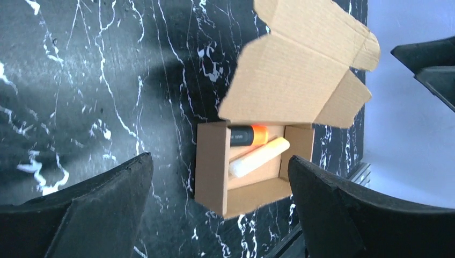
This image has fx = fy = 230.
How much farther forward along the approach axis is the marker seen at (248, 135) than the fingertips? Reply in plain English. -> The marker seen at (248, 135) is 10.8 centimeters ahead.
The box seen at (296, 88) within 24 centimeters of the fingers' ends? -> yes
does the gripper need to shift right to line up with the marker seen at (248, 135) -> yes
